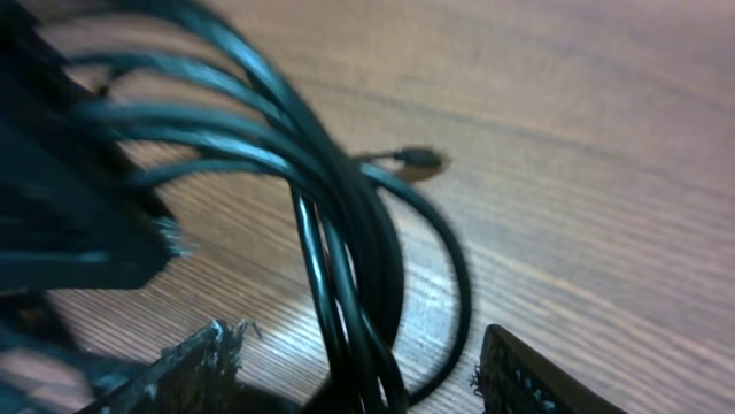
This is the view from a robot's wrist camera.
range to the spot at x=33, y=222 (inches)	2.9
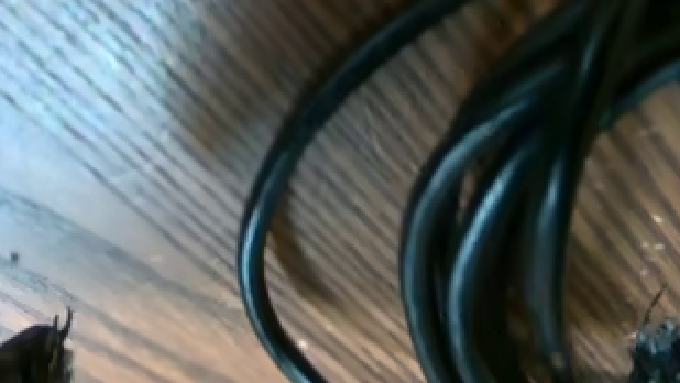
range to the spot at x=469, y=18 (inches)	3.7
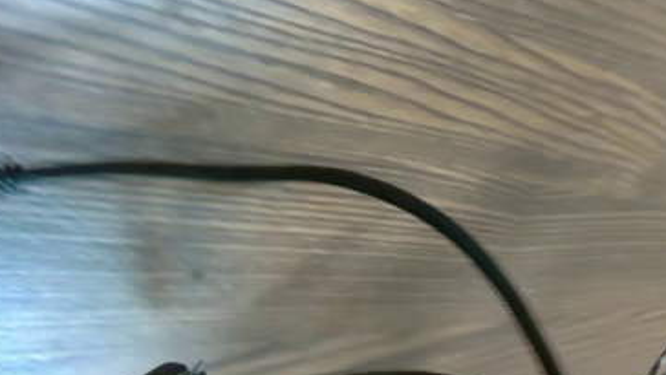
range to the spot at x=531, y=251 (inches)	13.6
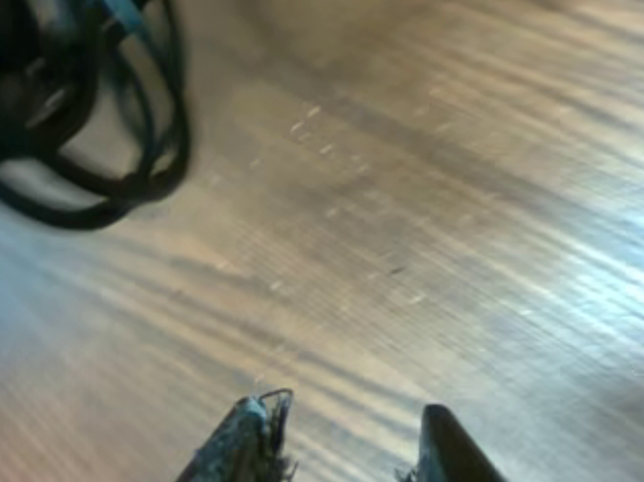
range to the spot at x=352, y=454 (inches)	10.6
